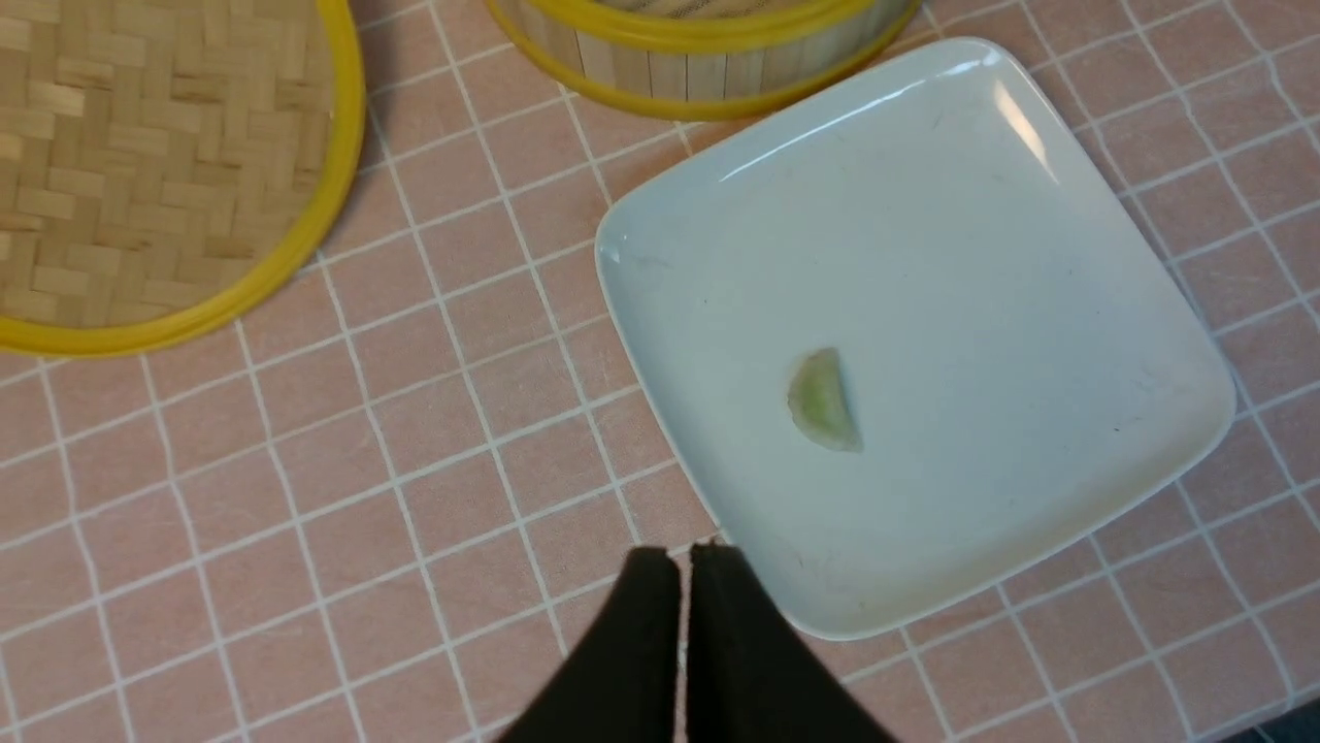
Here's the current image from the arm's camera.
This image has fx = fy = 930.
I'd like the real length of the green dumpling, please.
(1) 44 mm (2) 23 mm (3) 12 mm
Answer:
1
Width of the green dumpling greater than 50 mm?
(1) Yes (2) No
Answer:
2
